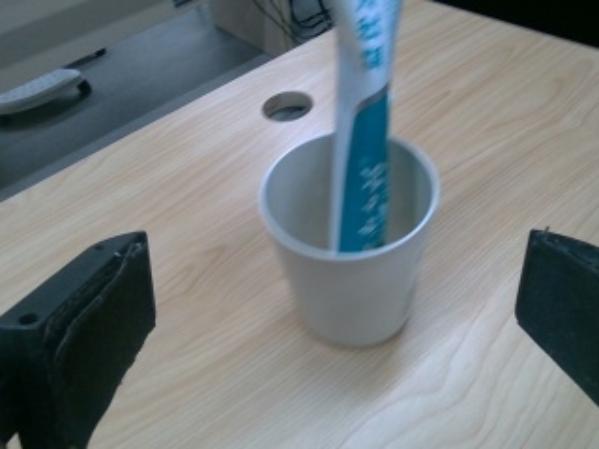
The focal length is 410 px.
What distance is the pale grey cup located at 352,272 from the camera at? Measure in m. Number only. 0.167
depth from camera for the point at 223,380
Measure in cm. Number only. 22.8
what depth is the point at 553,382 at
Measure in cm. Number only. 20.5
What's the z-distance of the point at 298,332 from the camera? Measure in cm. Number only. 24.1
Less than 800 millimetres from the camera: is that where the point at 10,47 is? No.
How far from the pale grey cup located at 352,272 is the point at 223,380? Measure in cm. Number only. 11.2
